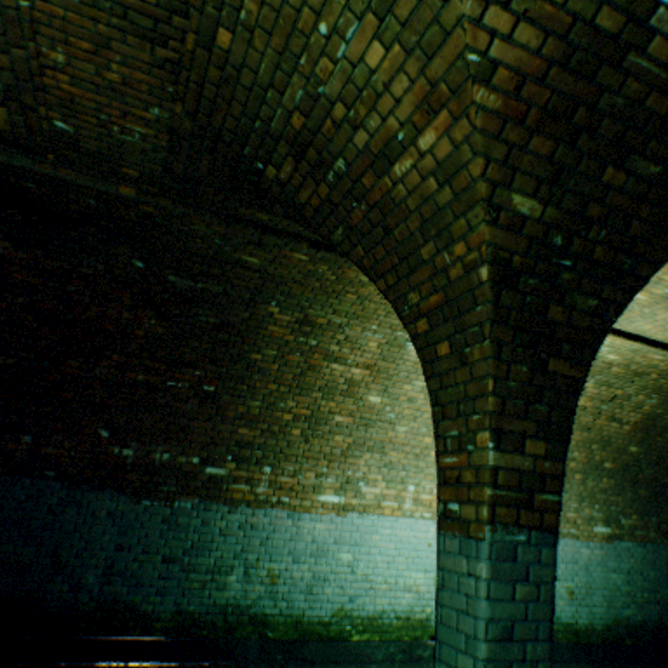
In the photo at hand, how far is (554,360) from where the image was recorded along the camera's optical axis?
3007mm

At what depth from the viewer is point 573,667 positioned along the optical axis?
316 inches

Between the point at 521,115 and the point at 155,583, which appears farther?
the point at 155,583

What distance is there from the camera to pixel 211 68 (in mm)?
3471

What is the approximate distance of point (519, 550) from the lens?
277 centimetres

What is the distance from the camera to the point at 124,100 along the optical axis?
12.8 ft

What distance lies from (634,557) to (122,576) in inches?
326

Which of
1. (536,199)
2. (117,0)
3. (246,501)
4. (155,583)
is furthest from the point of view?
(246,501)

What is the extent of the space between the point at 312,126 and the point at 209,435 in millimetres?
4755

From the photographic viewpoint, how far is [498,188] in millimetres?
2724

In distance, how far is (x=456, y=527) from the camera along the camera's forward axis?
2957 millimetres

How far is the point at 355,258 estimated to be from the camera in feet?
12.8

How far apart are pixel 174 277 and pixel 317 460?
3.10 m

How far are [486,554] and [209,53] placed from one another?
3.17 m

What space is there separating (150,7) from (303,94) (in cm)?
91

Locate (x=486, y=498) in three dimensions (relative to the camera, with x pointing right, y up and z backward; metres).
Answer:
(0.78, -0.84, -2.76)

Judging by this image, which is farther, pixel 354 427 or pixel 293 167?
pixel 354 427

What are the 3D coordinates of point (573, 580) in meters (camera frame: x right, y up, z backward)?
(3.93, -4.05, -8.73)

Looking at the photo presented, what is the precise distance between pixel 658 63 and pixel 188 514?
6.48 m

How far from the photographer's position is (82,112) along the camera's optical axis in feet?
13.4

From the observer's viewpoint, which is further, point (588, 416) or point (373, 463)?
point (588, 416)

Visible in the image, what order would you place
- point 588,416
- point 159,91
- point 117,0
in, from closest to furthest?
point 117,0 → point 159,91 → point 588,416

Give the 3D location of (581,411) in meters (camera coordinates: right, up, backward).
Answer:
(3.99, -1.26, -8.68)
